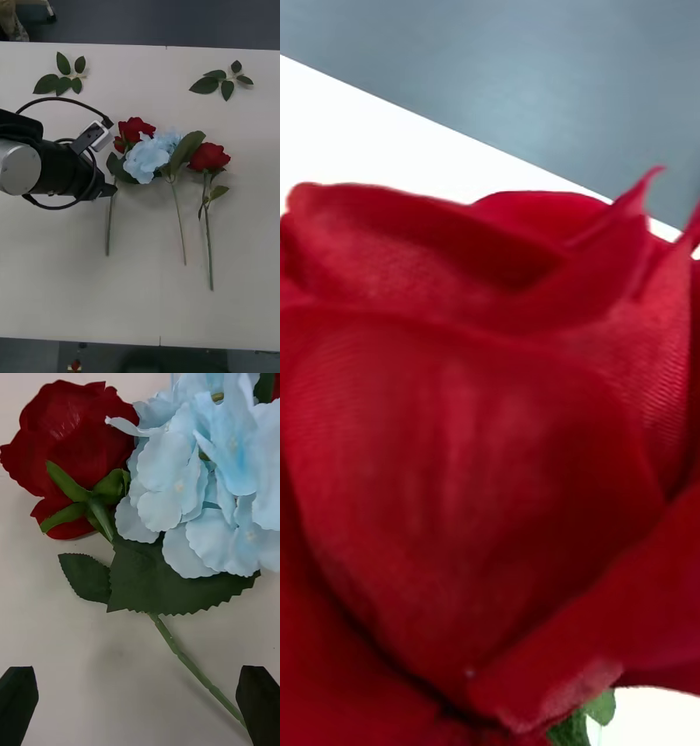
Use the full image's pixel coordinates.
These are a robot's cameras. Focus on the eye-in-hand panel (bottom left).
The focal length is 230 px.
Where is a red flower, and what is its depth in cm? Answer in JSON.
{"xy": [70, 448], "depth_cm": 12.5}
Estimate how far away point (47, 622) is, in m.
0.165
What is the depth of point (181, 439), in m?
0.115
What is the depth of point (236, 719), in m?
0.171
